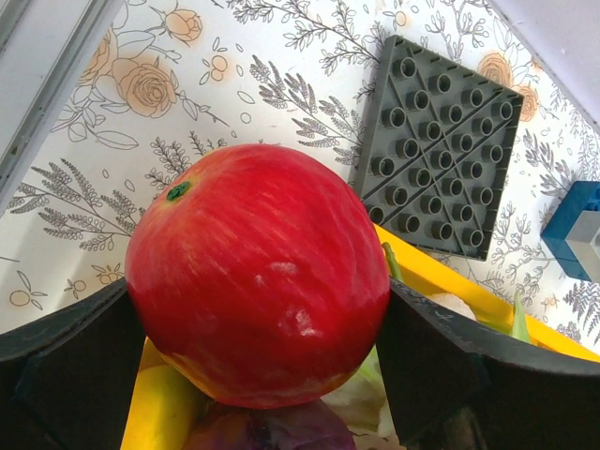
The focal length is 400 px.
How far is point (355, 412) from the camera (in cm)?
19.8
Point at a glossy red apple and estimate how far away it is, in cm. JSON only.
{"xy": [256, 267], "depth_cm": 9.5}
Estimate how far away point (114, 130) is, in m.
0.205
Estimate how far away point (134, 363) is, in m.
0.128
